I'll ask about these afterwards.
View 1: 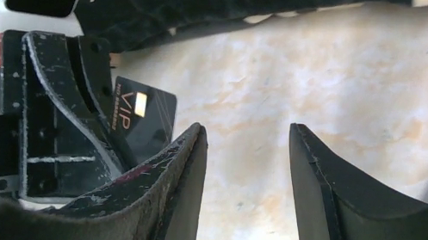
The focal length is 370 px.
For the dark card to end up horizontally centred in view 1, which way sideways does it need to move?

right

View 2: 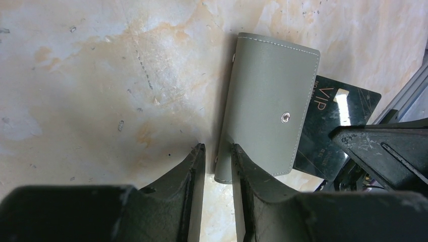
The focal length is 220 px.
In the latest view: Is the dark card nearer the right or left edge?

right

